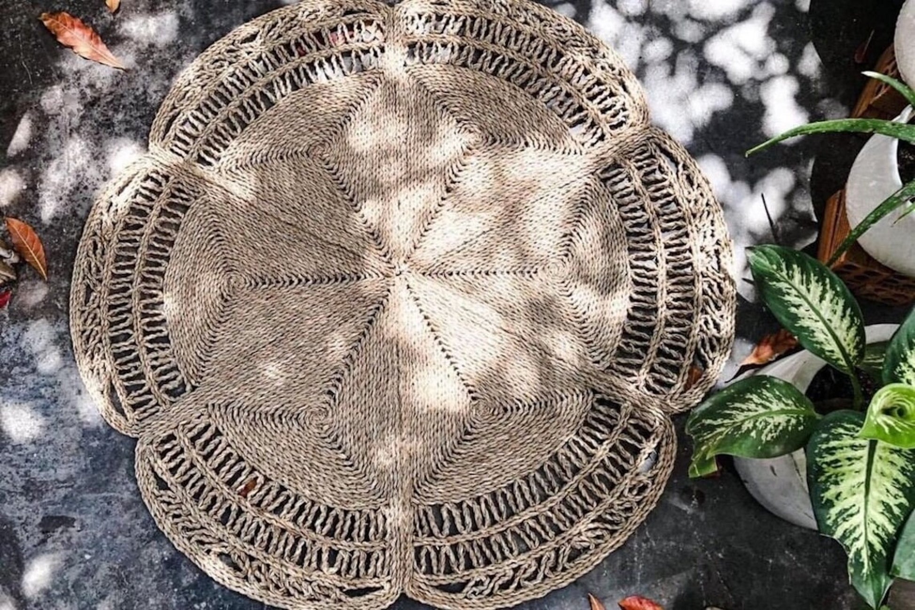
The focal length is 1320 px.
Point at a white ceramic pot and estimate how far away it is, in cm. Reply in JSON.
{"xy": [791, 467], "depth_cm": 175.7}
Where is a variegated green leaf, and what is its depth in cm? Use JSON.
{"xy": [749, 422], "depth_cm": 157.1}
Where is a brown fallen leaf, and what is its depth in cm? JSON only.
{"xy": [80, 38], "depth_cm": 207.9}
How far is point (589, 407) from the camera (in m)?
1.967
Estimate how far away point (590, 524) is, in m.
1.938
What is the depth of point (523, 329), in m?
1.987
